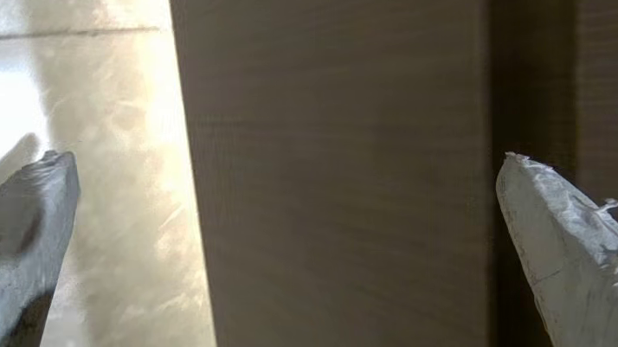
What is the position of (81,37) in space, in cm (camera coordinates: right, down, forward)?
(-24.5, -14.6, 58.2)

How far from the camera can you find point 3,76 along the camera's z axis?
527mm

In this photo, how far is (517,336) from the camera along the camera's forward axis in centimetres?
19.7

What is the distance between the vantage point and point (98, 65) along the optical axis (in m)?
0.596

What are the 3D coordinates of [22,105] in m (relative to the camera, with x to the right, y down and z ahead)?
(-0.293, -0.071, 0.542)

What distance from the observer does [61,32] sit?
0.565 meters

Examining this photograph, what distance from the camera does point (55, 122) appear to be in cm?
56.9

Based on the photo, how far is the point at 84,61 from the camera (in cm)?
58.4

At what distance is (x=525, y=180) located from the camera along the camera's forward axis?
0.113 m

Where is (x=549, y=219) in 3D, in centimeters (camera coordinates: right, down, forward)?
(4.2, 0.8, 10.4)

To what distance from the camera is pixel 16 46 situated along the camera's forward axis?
0.533m

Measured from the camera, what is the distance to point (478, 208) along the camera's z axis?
0.198 m
